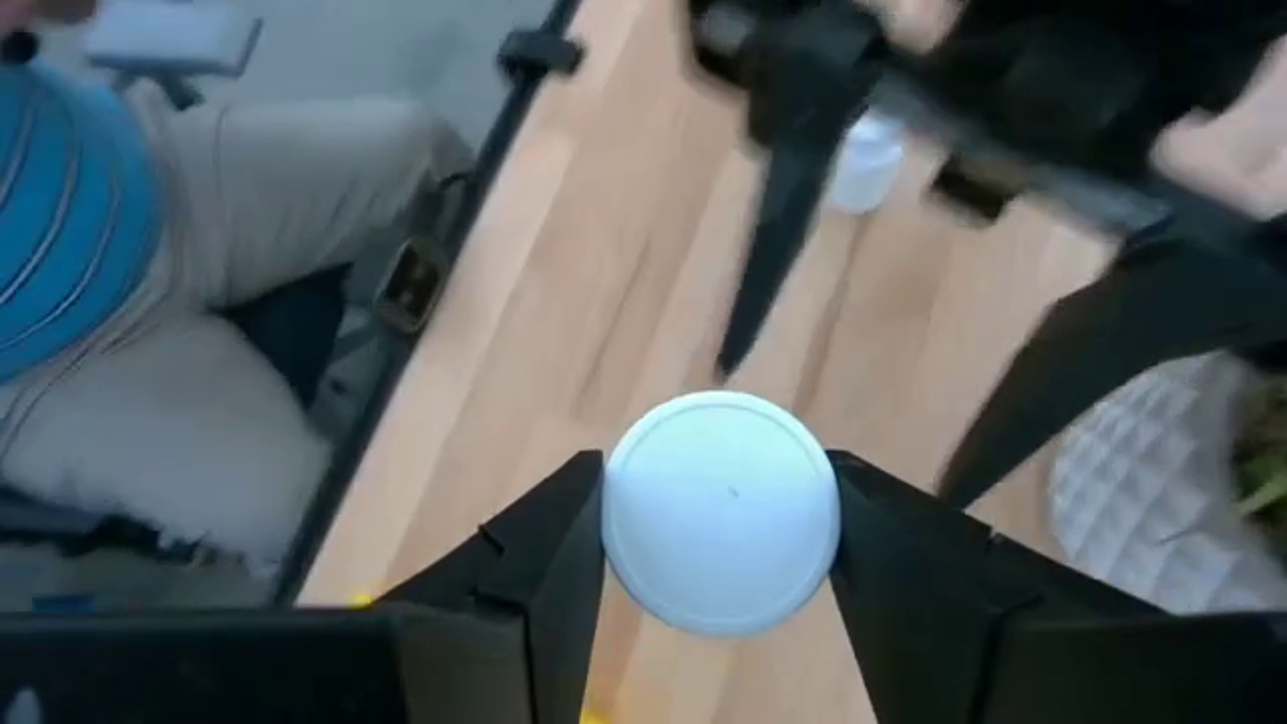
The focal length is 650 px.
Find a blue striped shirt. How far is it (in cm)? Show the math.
Location: (77, 182)
Endpoints: (79, 85), (79, 338)
Apparent size = 338 - 85 = 253 px
True size ≈ 27.2 cm
Depth = focal length × true size / apparent size = 650 × 27.2 / 253 = 69.9 cm
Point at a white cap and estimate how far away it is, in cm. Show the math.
Location: (720, 495)
Endpoints: (721, 391), (721, 634)
Apparent size = 634 - 391 = 243 px
True size ≈ 3.4 cm
Depth = focal length × true size / apparent size = 650 × 3.4 / 243 = 9.1 cm
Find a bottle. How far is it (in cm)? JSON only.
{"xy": [869, 159], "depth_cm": 32.7}
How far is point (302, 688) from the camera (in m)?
0.036
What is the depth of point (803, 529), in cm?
9.0
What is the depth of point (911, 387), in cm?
33.9
